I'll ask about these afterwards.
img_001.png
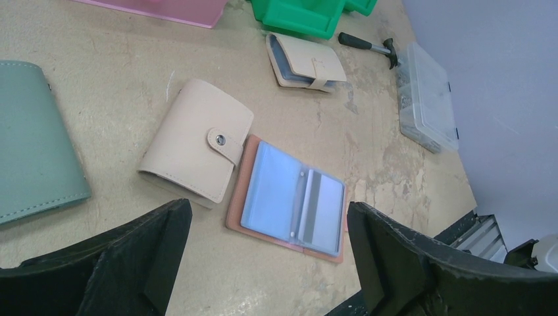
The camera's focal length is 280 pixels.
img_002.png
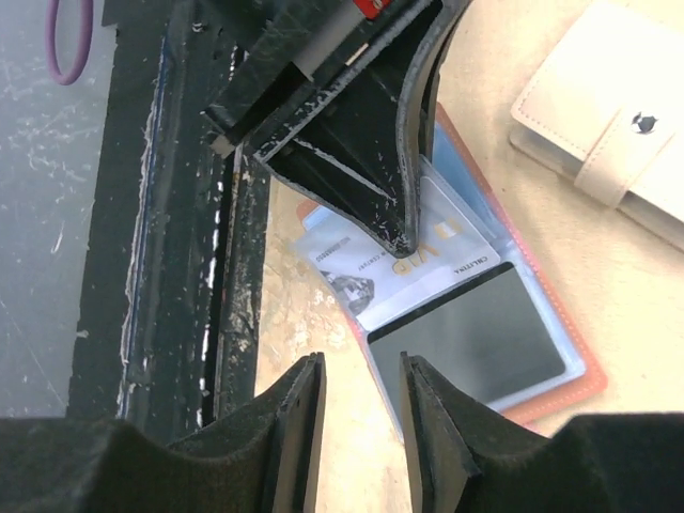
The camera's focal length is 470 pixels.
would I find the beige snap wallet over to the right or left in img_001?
Left

